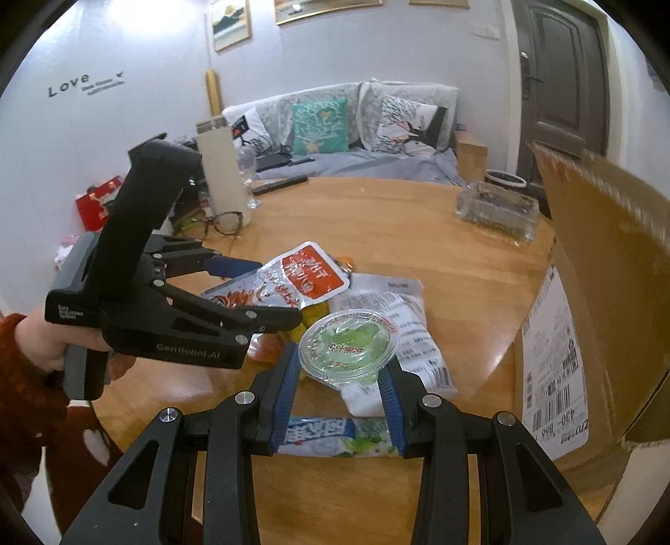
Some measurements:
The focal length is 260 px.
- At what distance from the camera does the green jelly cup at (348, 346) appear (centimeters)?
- ~11.2 centimeters.
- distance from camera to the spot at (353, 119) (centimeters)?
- ~142.1 centimeters.
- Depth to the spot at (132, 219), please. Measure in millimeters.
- ~87 millimeters.
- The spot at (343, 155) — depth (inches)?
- ~53.3 inches.
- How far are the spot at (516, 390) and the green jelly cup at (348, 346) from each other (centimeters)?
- ~16.4 centimeters.
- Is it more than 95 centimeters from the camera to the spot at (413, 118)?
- Yes.
